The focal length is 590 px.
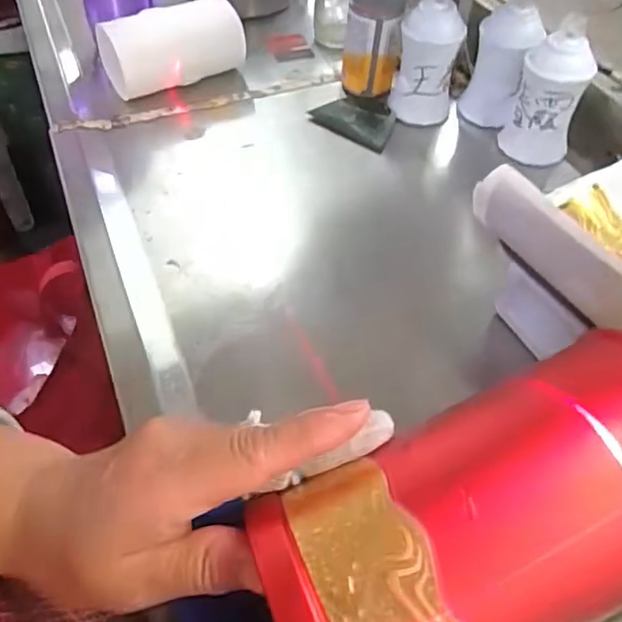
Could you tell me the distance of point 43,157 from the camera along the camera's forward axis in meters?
1.47

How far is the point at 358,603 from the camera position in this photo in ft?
0.62

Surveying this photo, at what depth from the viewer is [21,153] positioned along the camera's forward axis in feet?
4.95

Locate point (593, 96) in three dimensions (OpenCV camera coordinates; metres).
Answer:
(0.254, -0.194, 0.526)

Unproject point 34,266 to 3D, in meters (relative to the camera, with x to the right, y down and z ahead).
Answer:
(-0.391, -0.064, 0.824)

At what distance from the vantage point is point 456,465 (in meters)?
0.22

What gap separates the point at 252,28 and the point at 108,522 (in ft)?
1.99

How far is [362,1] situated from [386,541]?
472 mm

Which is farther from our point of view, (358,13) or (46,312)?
(46,312)

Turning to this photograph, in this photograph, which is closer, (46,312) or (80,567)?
(80,567)

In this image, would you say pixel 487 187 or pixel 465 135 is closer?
pixel 487 187

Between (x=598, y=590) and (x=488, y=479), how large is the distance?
50 mm

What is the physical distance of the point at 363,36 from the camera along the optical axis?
0.53 metres

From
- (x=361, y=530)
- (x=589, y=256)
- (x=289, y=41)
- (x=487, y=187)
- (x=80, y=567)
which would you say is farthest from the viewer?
(x=289, y=41)

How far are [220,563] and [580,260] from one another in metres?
0.22

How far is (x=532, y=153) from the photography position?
0.53 m

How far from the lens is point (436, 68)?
0.52 metres

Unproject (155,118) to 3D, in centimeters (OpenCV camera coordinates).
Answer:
(-14.9, -18.5, 55.2)

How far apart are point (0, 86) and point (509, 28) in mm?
1868

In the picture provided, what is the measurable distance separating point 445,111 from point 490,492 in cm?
42.9

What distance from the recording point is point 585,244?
282 mm

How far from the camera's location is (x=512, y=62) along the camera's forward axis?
496 mm

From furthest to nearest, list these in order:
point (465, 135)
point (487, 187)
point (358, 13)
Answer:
1. point (465, 135)
2. point (358, 13)
3. point (487, 187)
